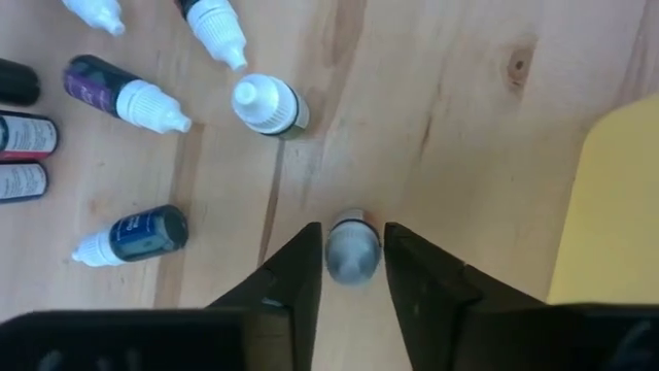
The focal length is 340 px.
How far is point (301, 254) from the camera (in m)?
0.081
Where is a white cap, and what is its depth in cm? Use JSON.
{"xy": [147, 107], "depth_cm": 12.6}
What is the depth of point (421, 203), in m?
0.131
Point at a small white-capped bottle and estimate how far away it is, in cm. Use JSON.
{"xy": [271, 108], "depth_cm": 9.5}
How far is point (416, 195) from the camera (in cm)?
13.1
